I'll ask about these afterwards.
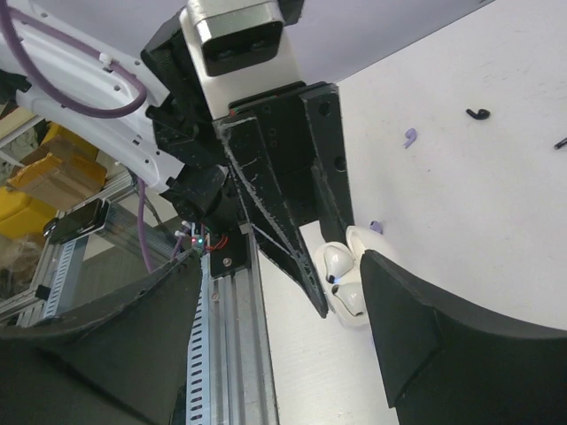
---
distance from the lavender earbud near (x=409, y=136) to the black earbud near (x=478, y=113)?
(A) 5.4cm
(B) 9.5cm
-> (B)
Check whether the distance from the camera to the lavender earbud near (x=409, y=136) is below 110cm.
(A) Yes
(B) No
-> (A)
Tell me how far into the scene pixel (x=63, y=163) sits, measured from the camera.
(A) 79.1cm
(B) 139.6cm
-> (A)
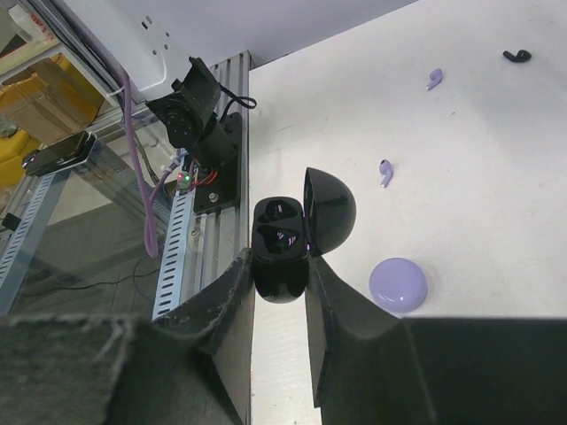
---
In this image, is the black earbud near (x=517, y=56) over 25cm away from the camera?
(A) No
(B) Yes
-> (B)
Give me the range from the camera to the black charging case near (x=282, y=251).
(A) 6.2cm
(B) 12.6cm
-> (B)
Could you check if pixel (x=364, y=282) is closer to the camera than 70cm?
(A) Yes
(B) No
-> (A)
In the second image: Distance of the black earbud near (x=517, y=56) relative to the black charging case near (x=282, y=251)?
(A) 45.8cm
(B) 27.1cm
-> (A)
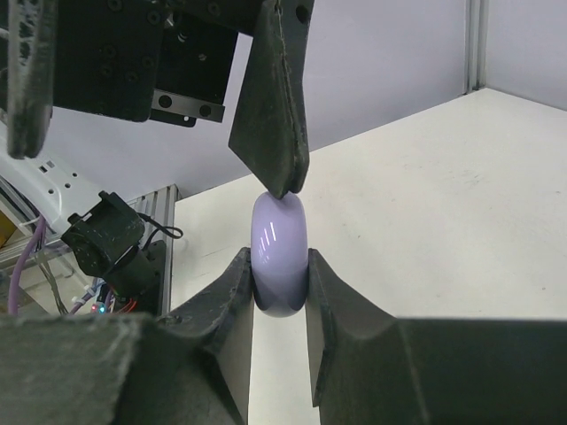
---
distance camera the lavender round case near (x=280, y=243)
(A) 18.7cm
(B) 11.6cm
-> (B)
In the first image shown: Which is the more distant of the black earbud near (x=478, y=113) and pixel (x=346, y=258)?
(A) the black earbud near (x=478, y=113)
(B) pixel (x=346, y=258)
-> (A)
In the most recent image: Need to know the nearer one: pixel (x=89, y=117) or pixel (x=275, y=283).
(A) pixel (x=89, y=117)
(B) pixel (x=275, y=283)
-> (B)
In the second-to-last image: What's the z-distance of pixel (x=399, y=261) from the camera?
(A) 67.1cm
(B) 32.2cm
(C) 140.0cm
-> (B)
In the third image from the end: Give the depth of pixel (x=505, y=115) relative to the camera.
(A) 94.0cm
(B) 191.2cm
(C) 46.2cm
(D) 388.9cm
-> (C)
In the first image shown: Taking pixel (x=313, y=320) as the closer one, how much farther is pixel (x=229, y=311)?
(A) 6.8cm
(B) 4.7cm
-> (A)
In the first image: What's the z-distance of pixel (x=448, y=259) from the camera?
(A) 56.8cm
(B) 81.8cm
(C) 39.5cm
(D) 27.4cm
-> (C)
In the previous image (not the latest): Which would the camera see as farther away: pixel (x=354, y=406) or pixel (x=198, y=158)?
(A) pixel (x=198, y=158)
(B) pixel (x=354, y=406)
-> (A)
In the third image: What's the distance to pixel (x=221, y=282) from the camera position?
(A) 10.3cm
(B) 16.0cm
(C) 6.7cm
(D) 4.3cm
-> (A)
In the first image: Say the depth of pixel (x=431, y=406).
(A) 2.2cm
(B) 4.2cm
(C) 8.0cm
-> (C)
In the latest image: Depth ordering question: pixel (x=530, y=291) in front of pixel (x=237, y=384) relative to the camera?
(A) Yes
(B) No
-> (B)
